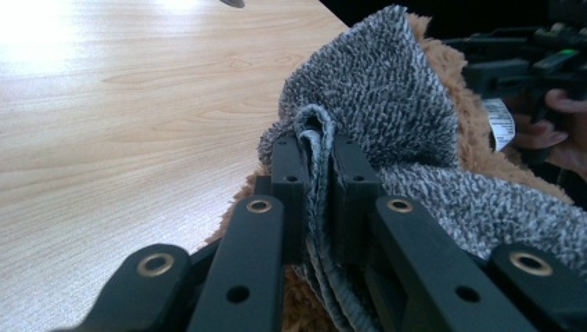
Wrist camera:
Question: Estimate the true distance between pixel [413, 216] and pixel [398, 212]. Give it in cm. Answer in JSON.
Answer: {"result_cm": 0.4}

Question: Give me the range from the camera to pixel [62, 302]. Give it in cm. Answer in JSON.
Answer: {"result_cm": 13.8}

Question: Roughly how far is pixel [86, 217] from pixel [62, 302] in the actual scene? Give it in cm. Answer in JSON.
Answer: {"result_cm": 4.4}

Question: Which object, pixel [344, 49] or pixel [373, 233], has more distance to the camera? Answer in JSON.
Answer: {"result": "pixel [344, 49]"}

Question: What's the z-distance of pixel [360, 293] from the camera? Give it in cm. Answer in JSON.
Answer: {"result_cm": 9.1}

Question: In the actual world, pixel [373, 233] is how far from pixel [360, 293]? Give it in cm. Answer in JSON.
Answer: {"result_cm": 2.6}

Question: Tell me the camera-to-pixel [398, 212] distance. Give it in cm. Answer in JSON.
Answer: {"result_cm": 7.3}

